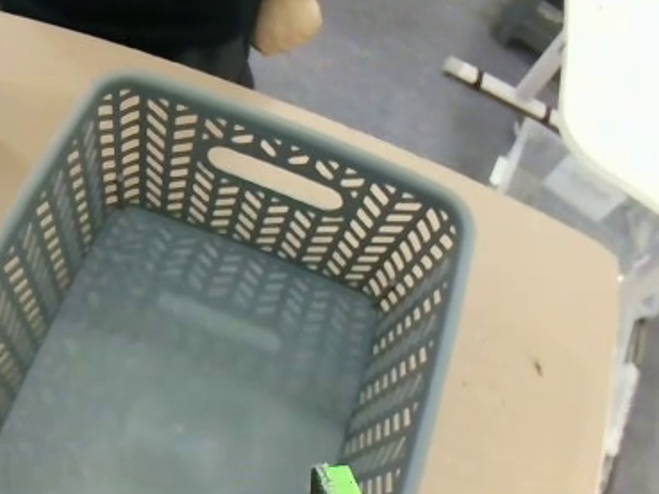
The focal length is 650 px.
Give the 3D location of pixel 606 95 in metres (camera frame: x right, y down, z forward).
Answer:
(0.308, -0.174, 0.669)

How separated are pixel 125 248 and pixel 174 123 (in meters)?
0.103

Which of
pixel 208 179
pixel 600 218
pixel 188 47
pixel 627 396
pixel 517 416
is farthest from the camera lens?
pixel 600 218

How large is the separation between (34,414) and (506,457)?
1.018ft

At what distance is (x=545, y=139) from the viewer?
1730 millimetres

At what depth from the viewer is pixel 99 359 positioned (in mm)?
378

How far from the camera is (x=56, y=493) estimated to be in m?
0.332

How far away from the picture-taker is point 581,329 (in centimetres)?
48.9

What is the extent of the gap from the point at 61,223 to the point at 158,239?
0.307 ft

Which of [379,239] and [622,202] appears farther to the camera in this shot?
[622,202]

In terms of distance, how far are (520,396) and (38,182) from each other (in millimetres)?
346

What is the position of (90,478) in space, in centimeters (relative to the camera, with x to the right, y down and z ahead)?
(-13.8, 13.3, 34.2)

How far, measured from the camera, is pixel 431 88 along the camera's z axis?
185.4 centimetres

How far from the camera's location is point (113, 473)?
34.7 centimetres

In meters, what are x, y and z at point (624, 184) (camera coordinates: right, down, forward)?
(0.298, -0.070, 0.613)

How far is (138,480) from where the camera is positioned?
0.349 meters

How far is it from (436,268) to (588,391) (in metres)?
0.196

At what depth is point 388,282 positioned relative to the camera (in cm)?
42.3

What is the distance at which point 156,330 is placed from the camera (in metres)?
0.397

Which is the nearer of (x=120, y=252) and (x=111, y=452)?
(x=111, y=452)

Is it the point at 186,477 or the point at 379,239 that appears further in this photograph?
the point at 379,239

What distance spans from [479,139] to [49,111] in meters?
1.509

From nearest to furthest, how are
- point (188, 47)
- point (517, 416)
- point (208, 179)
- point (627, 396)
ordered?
point (208, 179), point (517, 416), point (188, 47), point (627, 396)
